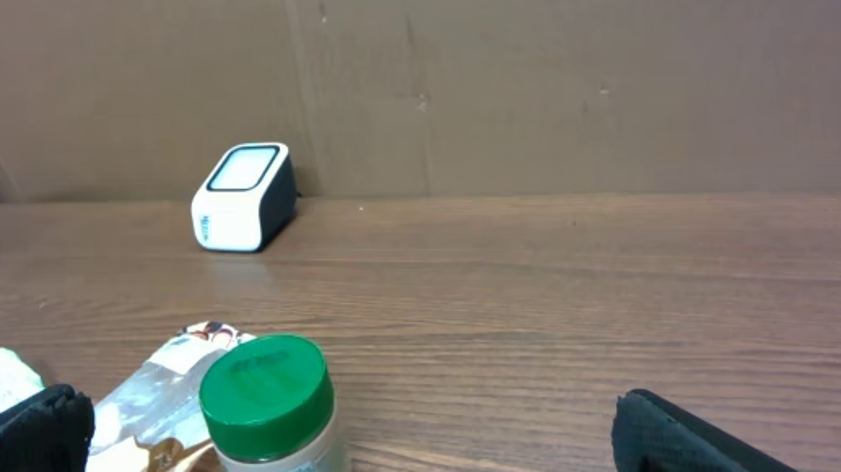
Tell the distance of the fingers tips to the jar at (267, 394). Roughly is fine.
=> The jar at (267, 394) is 7 inches away.
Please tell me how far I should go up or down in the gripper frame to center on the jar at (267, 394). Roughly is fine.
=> Move the gripper 4 inches down.
